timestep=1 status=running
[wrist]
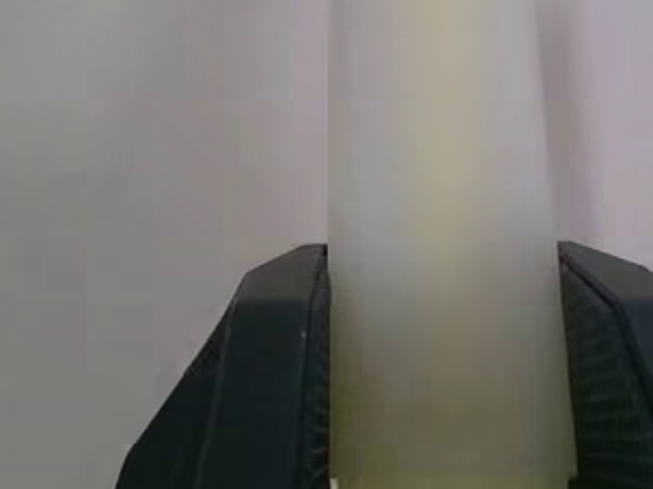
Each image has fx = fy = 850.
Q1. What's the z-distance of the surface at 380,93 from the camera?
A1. 9 centimeters

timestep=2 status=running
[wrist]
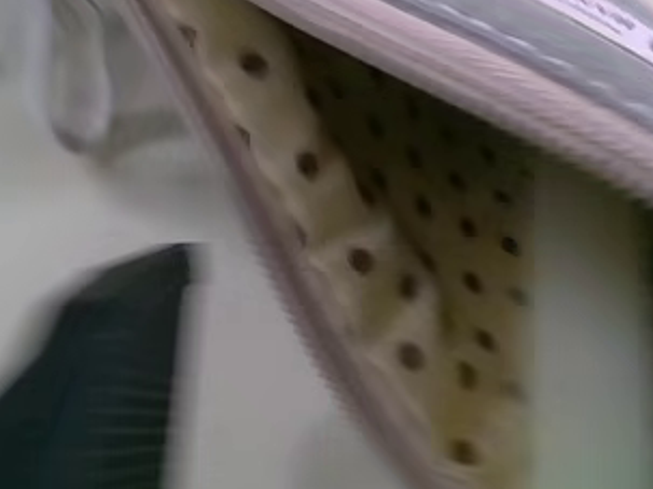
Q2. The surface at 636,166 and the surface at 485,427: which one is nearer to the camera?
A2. the surface at 636,166

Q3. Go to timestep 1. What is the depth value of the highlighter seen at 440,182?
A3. 9 centimeters

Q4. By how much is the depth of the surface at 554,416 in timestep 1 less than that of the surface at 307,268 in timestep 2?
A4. 3 centimeters

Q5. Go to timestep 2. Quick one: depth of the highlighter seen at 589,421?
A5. 9 centimeters

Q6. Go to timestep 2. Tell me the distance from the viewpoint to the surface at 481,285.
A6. 10 centimeters

